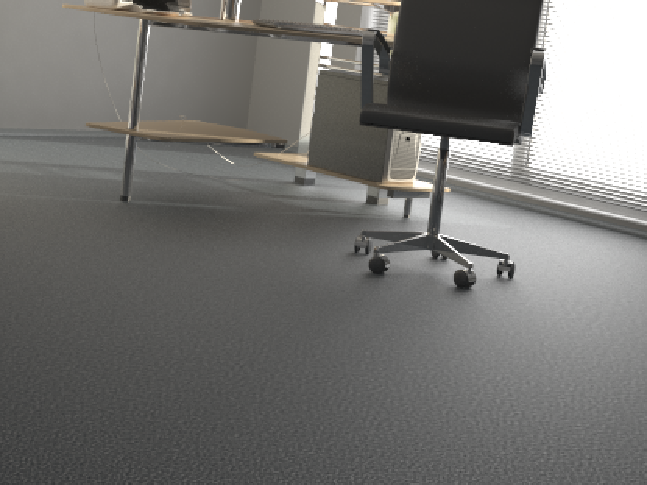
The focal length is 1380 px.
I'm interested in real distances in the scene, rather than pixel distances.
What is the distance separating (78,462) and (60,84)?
4.78m

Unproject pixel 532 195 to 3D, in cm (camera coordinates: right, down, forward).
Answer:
(98, -23, 671)

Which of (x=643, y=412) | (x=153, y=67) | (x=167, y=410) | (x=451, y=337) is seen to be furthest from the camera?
(x=153, y=67)

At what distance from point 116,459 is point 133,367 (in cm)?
61

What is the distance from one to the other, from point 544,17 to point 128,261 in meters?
3.16

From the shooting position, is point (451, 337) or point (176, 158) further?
point (176, 158)

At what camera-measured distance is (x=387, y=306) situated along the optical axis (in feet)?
13.6

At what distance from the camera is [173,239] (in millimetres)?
4711

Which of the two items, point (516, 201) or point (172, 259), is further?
point (516, 201)

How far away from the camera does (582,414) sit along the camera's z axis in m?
3.31

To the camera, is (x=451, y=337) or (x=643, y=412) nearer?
(x=643, y=412)

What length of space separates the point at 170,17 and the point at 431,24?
98 centimetres

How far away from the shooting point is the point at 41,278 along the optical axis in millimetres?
3871

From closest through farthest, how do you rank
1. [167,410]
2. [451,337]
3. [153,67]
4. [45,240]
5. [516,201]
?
[167,410], [451,337], [45,240], [516,201], [153,67]

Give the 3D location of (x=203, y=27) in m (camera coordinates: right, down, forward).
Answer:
(-0.46, -0.83, 5.31)

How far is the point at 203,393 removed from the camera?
303 cm

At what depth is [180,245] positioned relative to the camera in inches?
182

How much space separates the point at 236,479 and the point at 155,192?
3214mm

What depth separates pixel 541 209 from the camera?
21.4 ft

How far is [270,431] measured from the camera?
112 inches

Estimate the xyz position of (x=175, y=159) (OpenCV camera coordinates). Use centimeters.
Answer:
(-72, -40, 674)

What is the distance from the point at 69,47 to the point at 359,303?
3438mm

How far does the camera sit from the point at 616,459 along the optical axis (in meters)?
3.01
